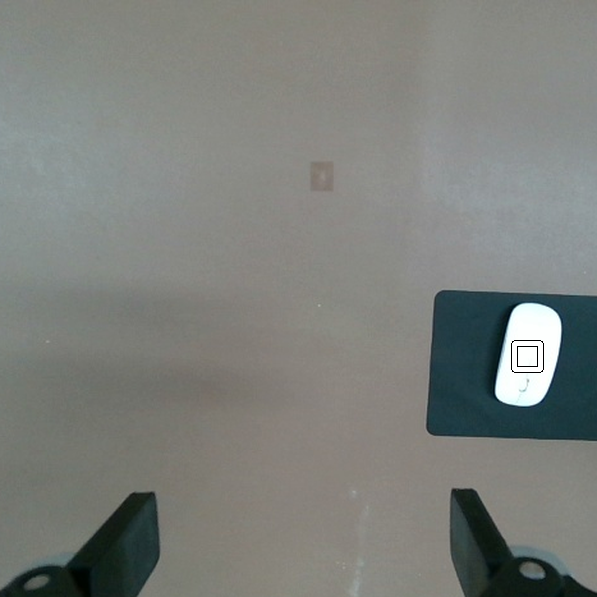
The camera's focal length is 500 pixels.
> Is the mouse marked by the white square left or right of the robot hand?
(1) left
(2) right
2
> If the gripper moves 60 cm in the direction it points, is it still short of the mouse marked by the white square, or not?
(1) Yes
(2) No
2
